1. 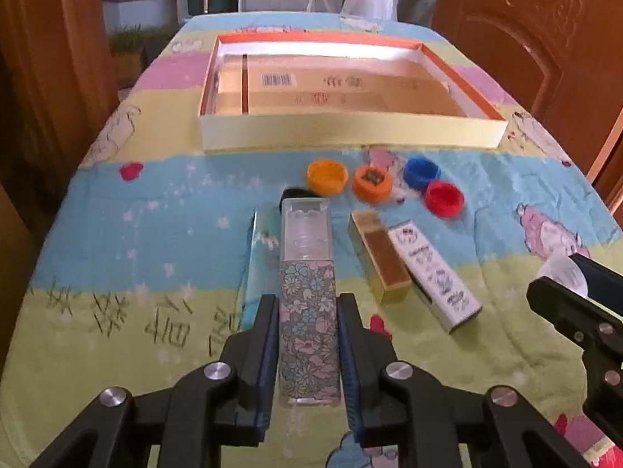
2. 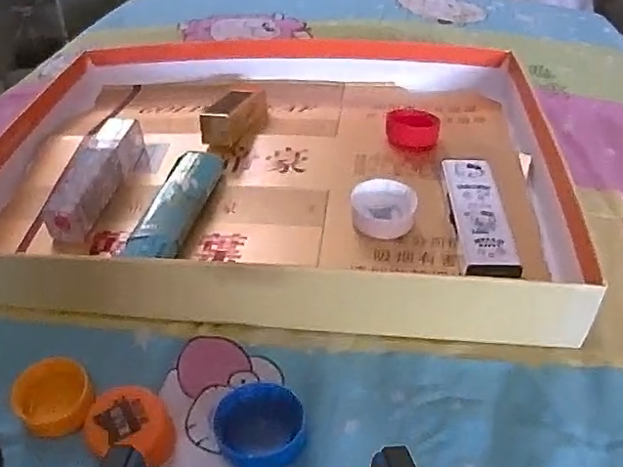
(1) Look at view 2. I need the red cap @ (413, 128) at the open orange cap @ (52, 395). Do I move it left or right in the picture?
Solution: left
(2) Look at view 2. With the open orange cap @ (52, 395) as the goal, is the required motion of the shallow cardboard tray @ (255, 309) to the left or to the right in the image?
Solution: left
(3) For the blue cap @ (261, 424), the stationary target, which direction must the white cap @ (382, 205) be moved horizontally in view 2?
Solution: left
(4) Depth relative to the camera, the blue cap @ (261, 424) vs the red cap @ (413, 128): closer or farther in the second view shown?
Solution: closer
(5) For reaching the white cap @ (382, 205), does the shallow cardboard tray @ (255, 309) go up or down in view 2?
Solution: up
